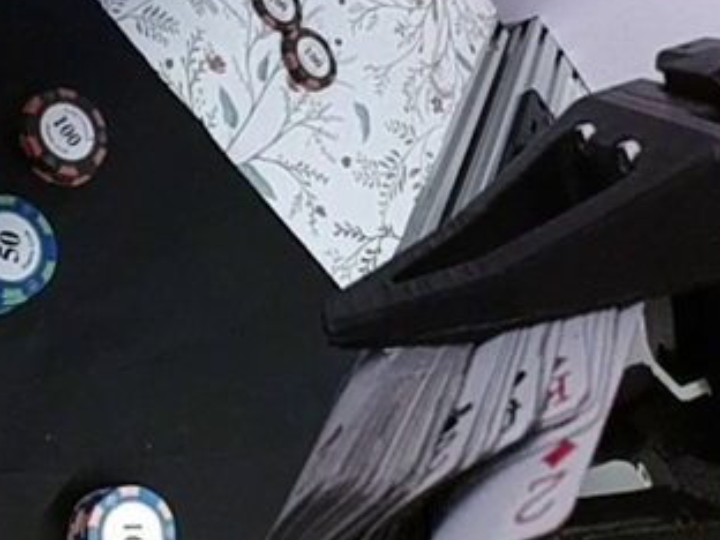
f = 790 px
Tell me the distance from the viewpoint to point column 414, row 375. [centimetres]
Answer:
12.9
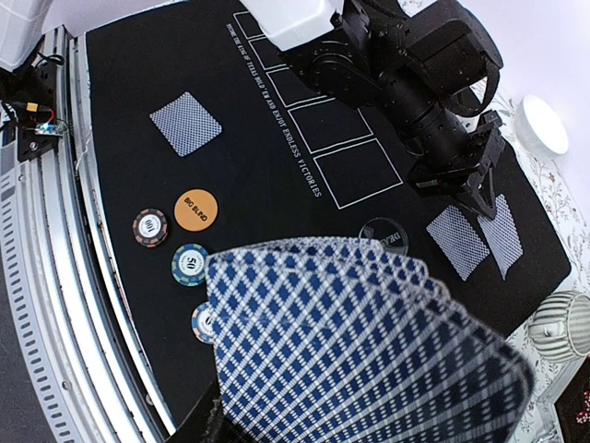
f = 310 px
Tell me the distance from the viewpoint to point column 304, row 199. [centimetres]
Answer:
35.5
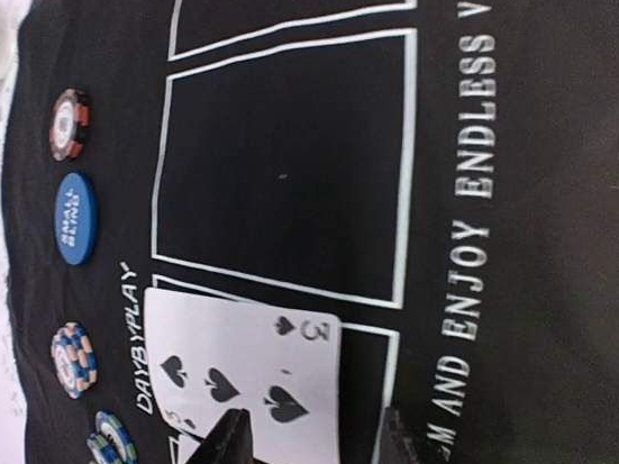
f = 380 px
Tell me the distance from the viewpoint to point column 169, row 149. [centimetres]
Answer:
13.3
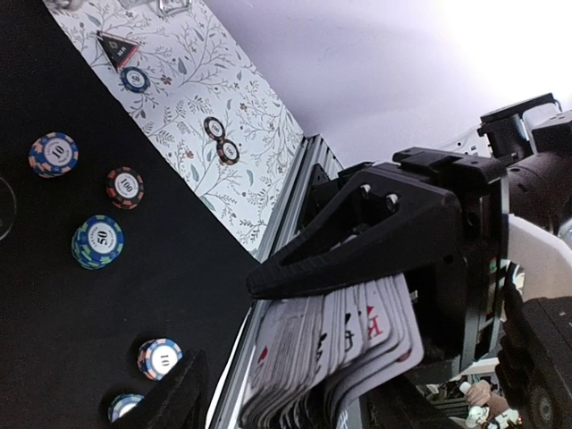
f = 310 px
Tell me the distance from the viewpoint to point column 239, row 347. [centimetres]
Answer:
34.9
